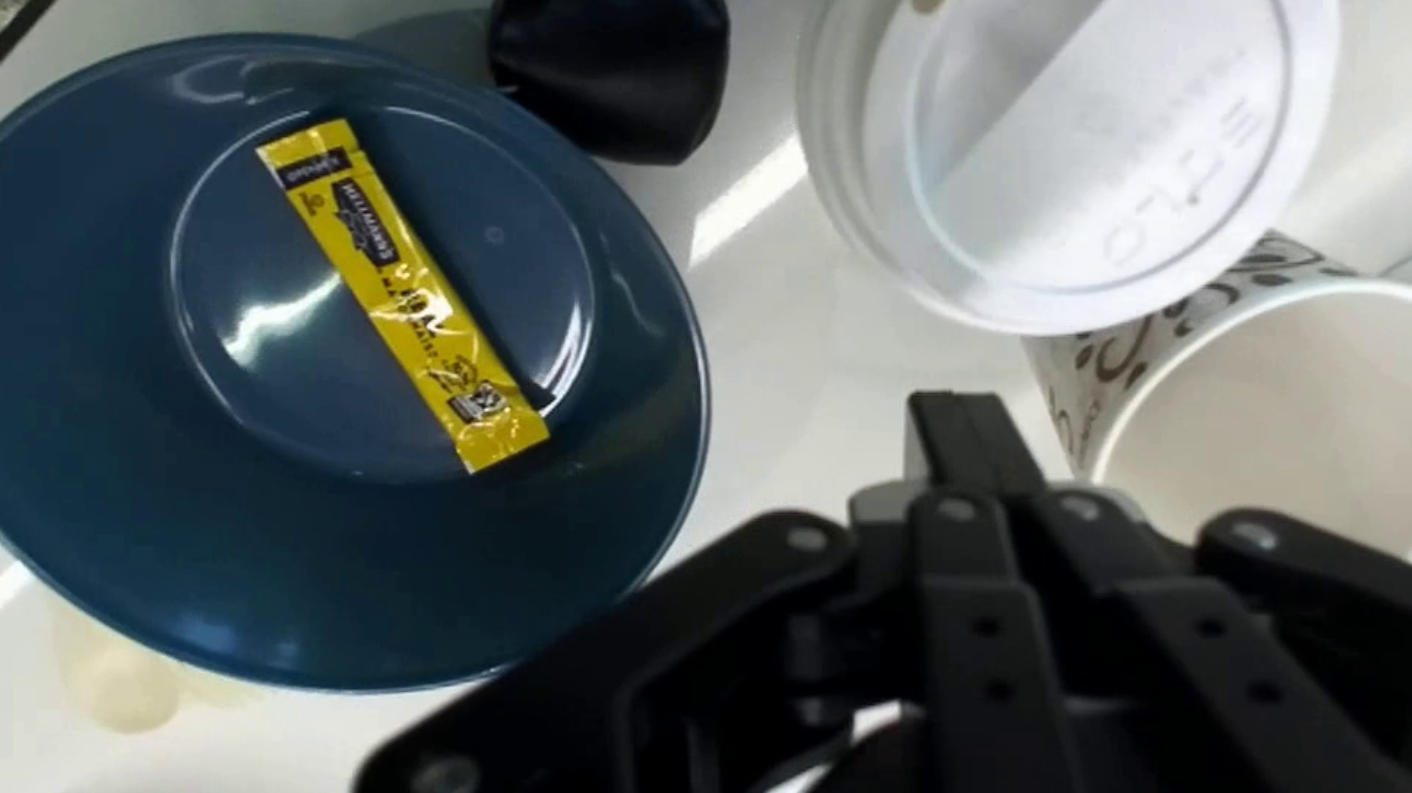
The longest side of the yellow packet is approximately 10.6 centimeters.
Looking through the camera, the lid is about 16.7 centimeters away.
